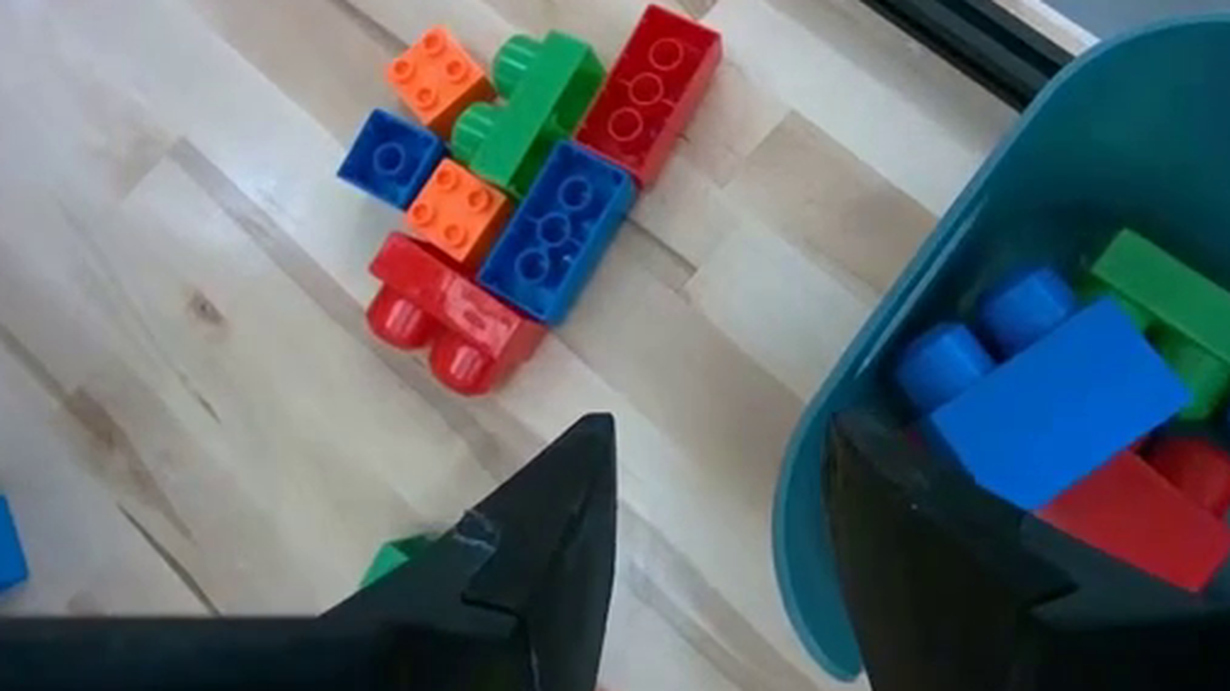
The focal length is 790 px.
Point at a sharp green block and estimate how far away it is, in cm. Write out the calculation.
Location: (1189, 304)
Endpoints: (1176, 331), (1207, 282)
Size in the image = sqrt((1207 - 1176)^2 + (331 - 282)^2) = 58 px
Real size ≈ 1.9 cm
Depth = focal length * real size / size in the image = 790 * 1.9 / 58 = 25.9 cm
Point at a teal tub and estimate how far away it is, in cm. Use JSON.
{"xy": [1228, 134], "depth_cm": 21.0}
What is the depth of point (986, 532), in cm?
7.1
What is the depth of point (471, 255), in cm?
30.7
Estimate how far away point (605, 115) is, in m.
0.306
